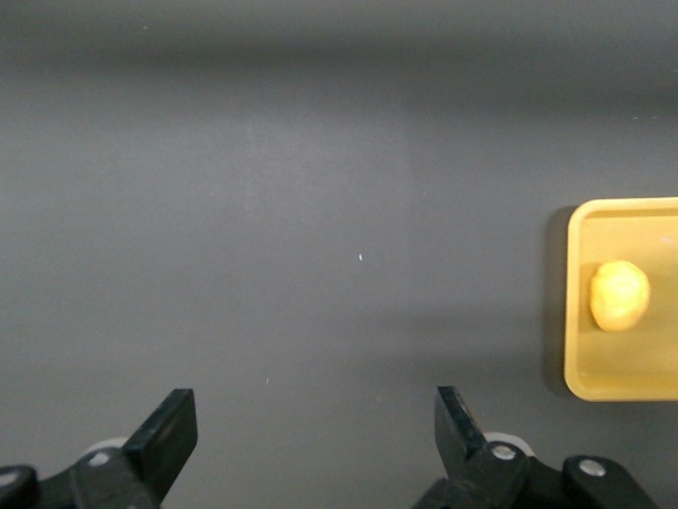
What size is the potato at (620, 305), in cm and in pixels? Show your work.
True span: about 9.1 cm
Edge pixels: (620, 260), (620, 331)
Span in pixels = 331 - 260 = 71 px
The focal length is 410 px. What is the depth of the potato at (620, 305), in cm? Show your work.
Depth = focal length * true span / span in pixels = 410 * 9.1 / 71 = 52.5 cm
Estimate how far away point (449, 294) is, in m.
0.554
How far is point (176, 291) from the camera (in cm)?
57.0
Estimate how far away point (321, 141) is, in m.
0.544
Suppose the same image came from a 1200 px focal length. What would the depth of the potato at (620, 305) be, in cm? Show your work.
Depth = focal length * true span / span in pixels = 1200 * 9.1 / 71 = 153.8 cm
